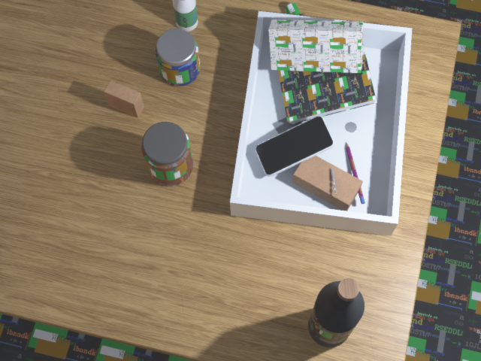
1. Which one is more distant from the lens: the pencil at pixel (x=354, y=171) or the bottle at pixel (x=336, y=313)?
the pencil
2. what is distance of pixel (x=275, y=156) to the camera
1.50 m
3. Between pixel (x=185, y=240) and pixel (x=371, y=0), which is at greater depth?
pixel (x=371, y=0)
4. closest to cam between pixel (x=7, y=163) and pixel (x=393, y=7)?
pixel (x=7, y=163)
